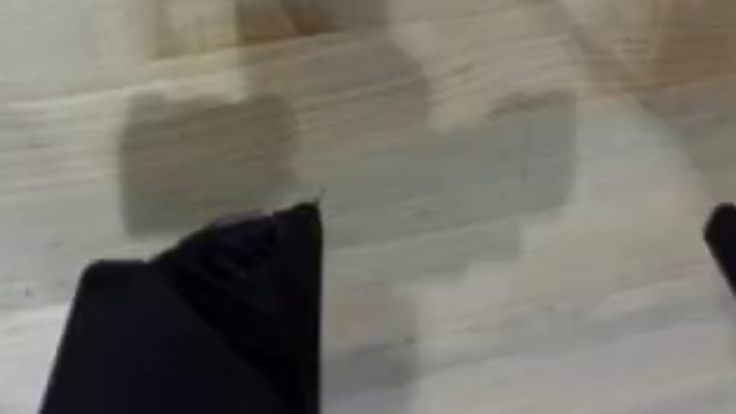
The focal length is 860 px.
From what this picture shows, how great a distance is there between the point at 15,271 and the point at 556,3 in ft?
0.82

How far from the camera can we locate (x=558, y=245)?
391mm

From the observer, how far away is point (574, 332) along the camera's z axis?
1.320ft

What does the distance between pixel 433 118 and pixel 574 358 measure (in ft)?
0.44

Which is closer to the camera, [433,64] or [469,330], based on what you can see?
[433,64]

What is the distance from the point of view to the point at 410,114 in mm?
361

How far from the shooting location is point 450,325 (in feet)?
1.27

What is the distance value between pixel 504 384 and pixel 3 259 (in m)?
0.23

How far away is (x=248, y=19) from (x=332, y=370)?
0.15 meters

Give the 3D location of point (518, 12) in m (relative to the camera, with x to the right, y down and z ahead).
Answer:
(0.063, -0.082, 0.362)

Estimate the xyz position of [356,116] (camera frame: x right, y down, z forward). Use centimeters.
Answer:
(-0.5, -3.8, 35.6)

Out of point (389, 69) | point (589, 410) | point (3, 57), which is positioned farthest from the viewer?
point (589, 410)

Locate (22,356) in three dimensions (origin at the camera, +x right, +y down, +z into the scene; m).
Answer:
(-0.141, 0.061, 0.346)

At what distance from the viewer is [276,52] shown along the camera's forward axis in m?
0.34

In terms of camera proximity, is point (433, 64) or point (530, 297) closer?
point (433, 64)

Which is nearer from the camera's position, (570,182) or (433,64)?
(433,64)

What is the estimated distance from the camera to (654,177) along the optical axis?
1.293 ft

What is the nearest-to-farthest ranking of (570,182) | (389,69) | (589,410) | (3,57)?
(3,57)
(389,69)
(570,182)
(589,410)

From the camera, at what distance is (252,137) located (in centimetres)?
34.8

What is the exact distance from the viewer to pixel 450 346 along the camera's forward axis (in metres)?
0.39

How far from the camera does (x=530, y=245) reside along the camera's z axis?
0.39 m

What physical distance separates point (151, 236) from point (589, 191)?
192 mm

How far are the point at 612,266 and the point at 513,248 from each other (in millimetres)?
49
